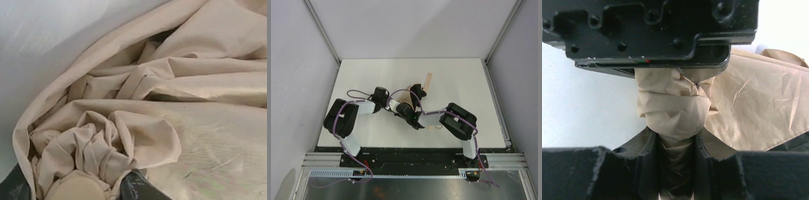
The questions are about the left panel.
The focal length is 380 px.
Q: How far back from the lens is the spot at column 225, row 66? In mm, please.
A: 168 millimetres
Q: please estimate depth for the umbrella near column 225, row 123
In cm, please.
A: 15.8 centimetres
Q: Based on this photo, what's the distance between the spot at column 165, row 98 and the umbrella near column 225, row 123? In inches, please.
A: 1.0 inches
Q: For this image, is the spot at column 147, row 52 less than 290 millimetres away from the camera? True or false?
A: true
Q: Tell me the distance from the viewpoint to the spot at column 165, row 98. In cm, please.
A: 15.4 centimetres
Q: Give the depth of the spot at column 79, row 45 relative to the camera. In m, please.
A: 0.138 metres
